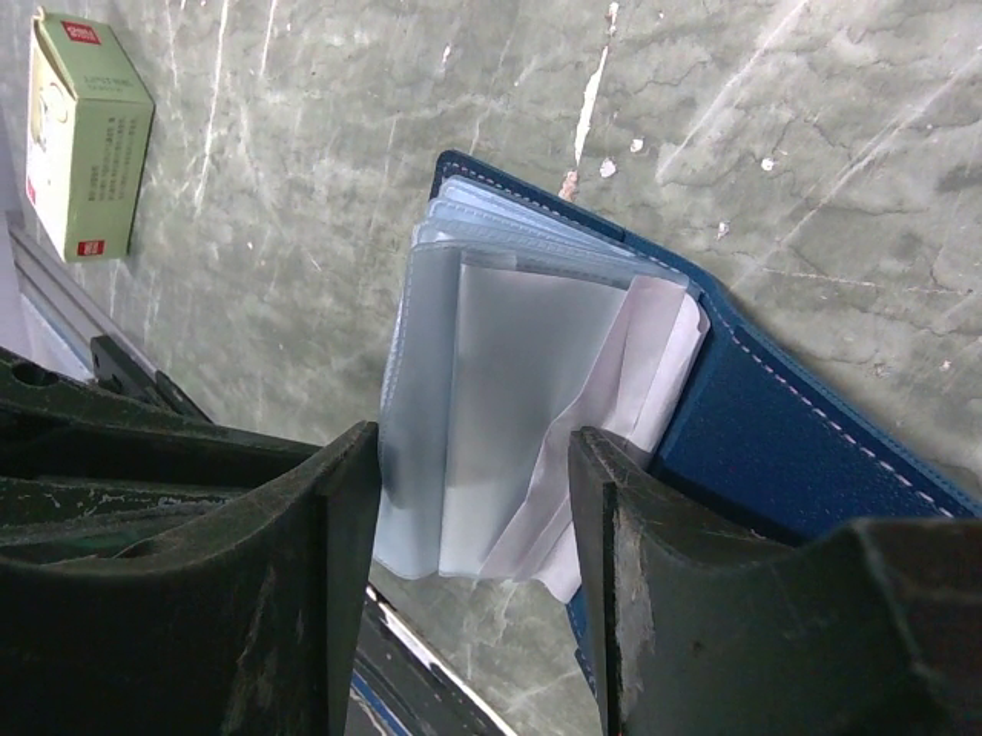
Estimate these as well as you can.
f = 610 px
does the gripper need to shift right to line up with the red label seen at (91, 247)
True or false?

false

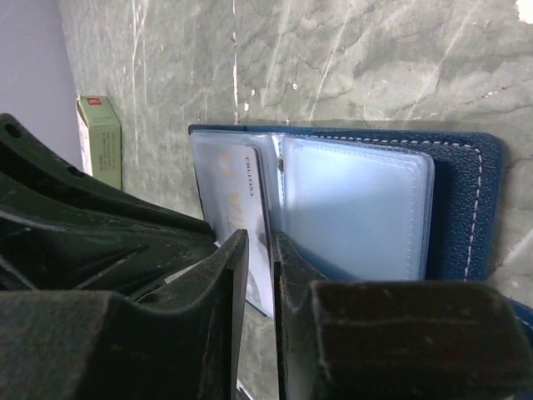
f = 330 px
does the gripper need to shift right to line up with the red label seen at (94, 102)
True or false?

false

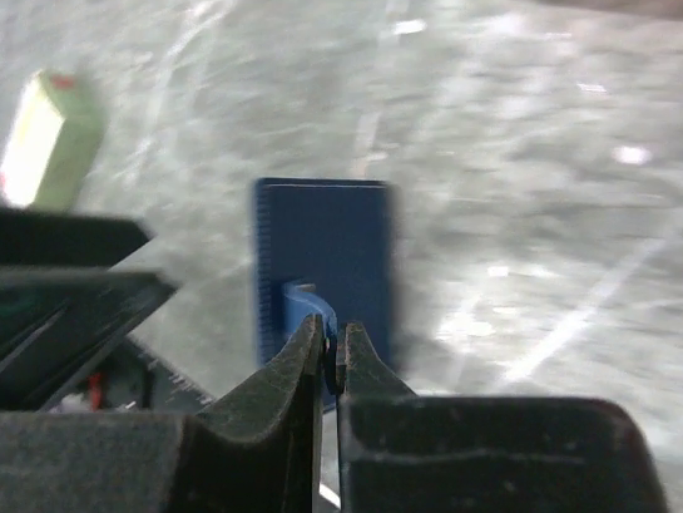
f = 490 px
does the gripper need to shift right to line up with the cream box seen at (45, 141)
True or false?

false

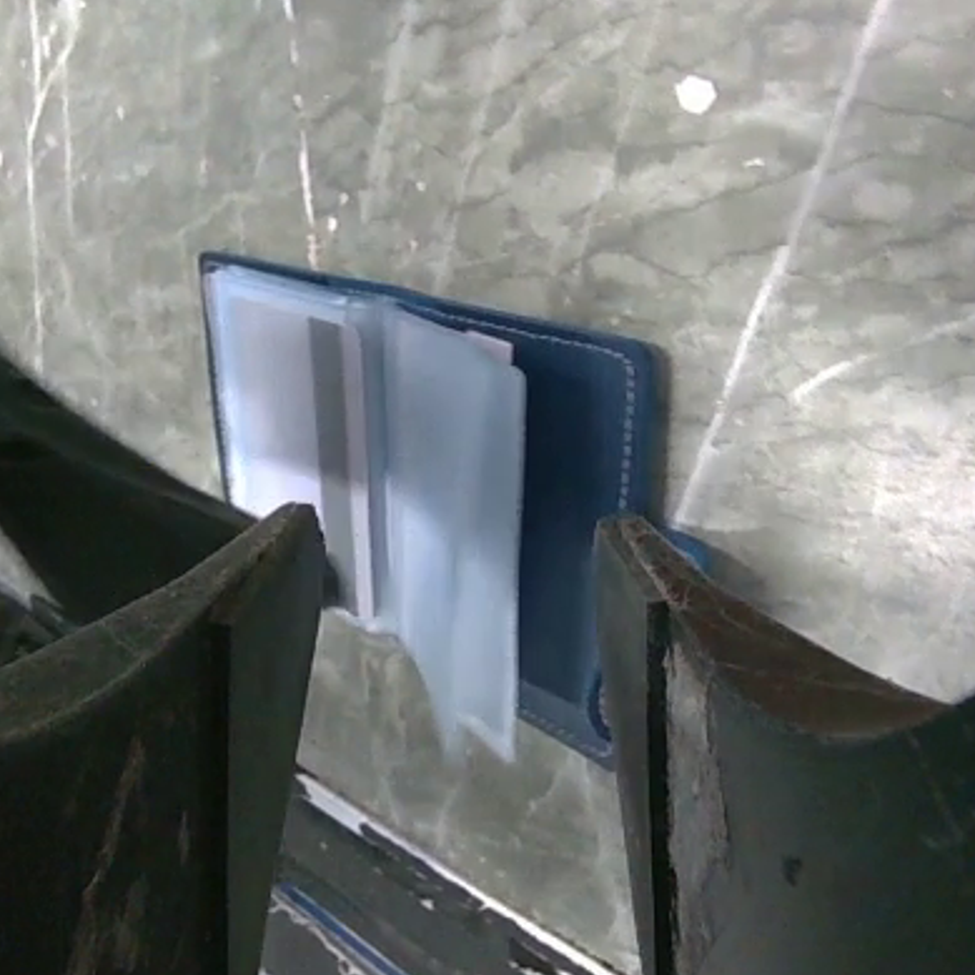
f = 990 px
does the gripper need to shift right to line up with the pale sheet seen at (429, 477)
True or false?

false

